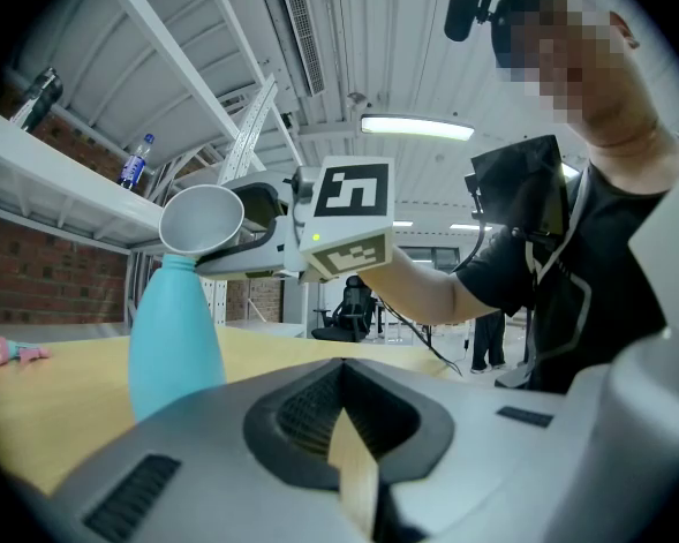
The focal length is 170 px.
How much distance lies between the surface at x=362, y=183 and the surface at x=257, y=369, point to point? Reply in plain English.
Going straight from the surface at x=362, y=183 to the surface at x=257, y=369 covers 27.2 centimetres.

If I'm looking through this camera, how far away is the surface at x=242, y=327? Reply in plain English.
From where the picture was taken, the surface at x=242, y=327 is about 108.4 centimetres away.

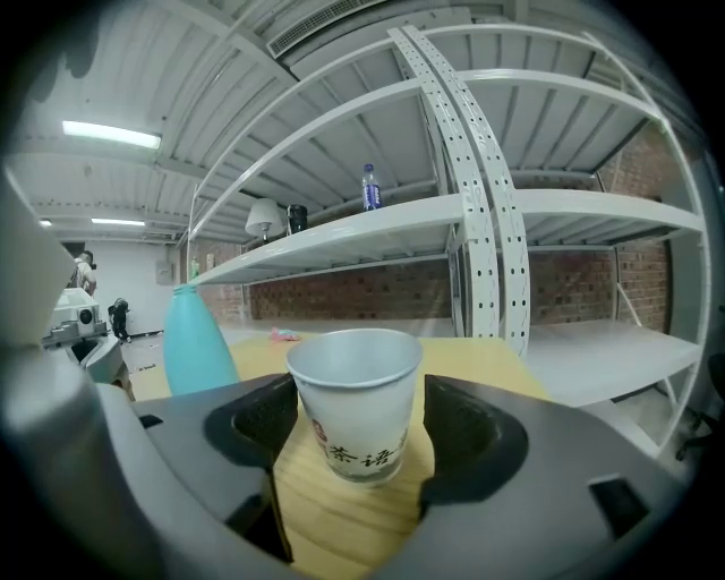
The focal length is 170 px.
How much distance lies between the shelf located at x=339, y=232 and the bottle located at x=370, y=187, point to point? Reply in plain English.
Going straight from the shelf located at x=339, y=232 to the bottle located at x=370, y=187 covers 21.2 centimetres.

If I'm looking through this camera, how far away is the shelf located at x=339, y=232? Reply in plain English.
From where the picture was taken, the shelf located at x=339, y=232 is about 39.9 centimetres away.

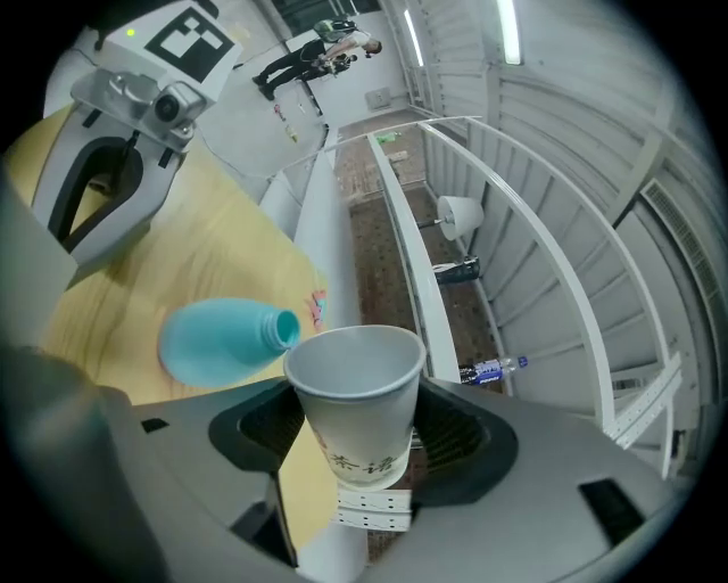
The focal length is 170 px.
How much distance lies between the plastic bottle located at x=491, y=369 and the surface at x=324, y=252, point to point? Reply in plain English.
Going straight from the plastic bottle located at x=491, y=369 to the surface at x=324, y=252 covers 80.5 centimetres.

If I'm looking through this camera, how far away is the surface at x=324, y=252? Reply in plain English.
From where the picture was taken, the surface at x=324, y=252 is about 82.9 centimetres away.

